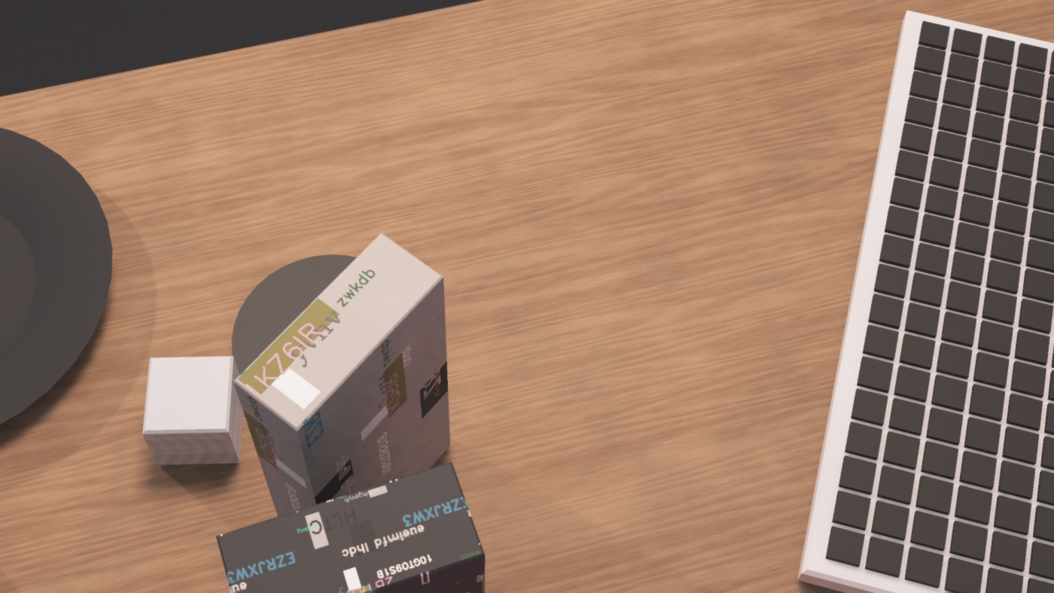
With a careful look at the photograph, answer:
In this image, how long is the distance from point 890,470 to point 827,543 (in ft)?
0.17

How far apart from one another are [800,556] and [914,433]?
0.279 ft

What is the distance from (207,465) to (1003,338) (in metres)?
0.41

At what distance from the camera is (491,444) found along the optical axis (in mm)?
745

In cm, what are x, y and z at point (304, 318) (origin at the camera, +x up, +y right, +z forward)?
(-0.9, -8.8, 58.4)

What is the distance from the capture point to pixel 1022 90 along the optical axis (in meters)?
0.84

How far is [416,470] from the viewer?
0.72 metres

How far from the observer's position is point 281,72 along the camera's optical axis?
0.85 metres

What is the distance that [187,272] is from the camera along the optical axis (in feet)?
2.59

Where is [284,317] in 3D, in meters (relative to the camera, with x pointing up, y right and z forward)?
(-0.011, -0.126, 0.772)

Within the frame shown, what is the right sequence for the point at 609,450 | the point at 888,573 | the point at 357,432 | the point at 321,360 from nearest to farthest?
the point at 321,360
the point at 357,432
the point at 888,573
the point at 609,450

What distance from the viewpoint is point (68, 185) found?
0.79m

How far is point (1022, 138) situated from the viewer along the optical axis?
2.711ft

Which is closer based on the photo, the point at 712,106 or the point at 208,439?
the point at 208,439

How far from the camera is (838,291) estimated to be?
2.606 ft

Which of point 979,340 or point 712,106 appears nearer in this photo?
point 979,340

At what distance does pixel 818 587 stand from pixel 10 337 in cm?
42.5
